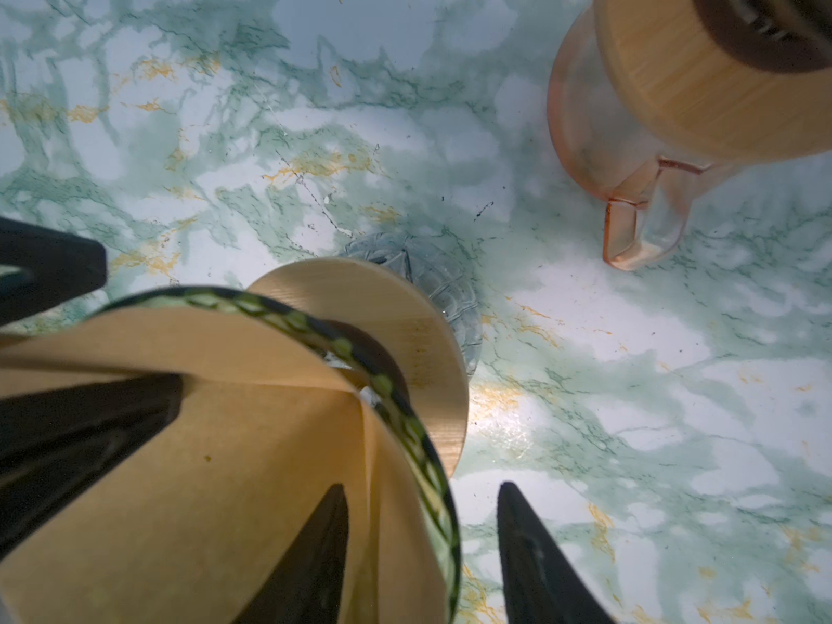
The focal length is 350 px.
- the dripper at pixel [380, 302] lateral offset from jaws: 0.012 m to the left.
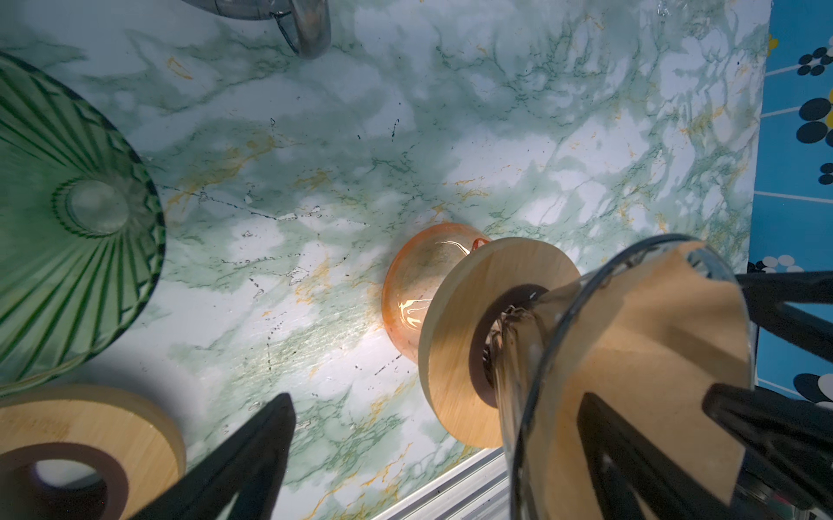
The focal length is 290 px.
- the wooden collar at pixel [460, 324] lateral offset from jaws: 0.013 m to the right.
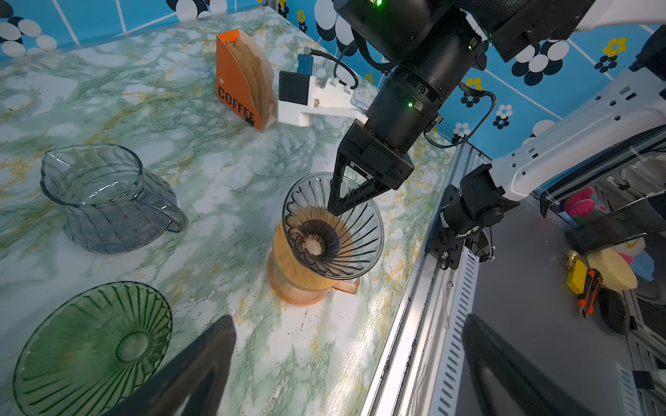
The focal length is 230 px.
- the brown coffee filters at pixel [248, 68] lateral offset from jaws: 0.167 m to the left.
